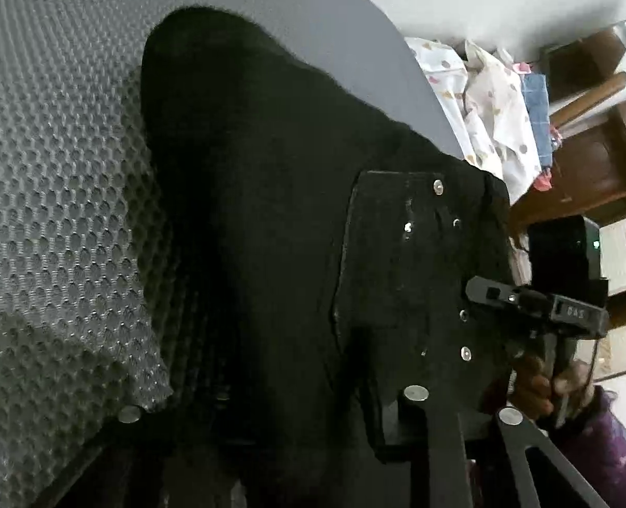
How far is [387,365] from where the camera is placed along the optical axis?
0.308 ft

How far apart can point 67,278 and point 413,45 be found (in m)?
0.896

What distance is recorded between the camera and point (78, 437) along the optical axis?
65 mm

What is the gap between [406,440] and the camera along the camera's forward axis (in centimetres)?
6.4

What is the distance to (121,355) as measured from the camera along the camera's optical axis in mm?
86

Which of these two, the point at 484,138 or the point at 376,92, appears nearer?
the point at 376,92

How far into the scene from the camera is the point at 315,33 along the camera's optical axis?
0.792 feet

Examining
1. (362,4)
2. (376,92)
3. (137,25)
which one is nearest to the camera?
(137,25)

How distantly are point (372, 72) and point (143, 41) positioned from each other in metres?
0.259

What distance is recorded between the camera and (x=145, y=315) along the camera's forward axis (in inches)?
3.77

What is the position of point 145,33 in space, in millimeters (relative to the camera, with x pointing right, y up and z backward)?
(-87, 113, -118)

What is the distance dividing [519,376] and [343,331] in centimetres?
19.6

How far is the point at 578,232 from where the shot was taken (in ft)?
0.681

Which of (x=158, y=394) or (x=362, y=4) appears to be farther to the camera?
(x=362, y=4)

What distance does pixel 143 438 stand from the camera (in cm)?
6.2

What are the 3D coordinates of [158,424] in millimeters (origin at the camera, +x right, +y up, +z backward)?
(-40, -45, -67)

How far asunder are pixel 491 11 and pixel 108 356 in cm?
109.0
